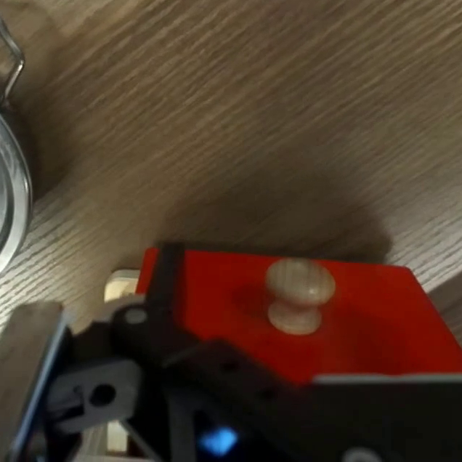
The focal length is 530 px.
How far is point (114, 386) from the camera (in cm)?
10.7
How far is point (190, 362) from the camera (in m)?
0.095
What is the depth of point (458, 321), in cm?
25.7
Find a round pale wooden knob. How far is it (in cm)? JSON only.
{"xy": [292, 306], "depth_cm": 17.8}
